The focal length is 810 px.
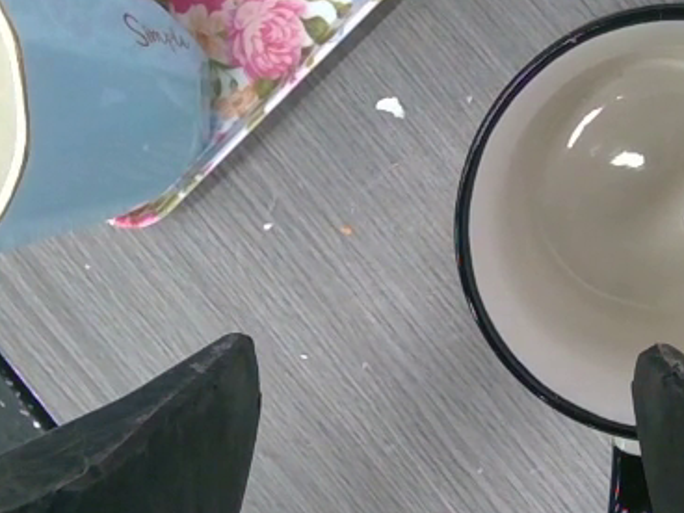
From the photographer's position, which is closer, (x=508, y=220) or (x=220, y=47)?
(x=508, y=220)

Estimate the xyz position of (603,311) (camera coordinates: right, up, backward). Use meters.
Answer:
(0.083, -0.017, -0.246)

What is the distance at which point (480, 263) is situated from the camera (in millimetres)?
169

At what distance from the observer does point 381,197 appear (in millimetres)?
282

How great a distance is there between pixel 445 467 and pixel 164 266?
0.424ft

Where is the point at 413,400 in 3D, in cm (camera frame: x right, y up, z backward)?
(2.7, -5.2, -29.1)

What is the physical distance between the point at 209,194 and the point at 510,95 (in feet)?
0.545

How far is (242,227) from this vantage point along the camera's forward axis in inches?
11.88

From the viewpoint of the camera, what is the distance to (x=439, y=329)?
0.927 feet

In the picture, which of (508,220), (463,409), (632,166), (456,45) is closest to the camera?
(508,220)

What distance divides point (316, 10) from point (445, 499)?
7.06 inches

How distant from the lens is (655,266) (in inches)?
9.62

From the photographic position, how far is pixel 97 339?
1.089ft

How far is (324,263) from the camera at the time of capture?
293 mm

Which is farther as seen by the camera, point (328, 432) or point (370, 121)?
point (328, 432)

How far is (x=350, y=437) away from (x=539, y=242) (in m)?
0.106

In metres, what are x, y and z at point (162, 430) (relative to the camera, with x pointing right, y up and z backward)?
(-0.022, -0.022, -0.106)

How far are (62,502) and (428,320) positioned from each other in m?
0.210

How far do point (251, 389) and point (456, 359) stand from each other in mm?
145

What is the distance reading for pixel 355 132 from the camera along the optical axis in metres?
0.280

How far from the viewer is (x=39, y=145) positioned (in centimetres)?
19.4

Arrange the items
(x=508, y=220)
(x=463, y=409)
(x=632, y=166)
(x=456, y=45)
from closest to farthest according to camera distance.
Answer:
(x=508, y=220) → (x=632, y=166) → (x=456, y=45) → (x=463, y=409)
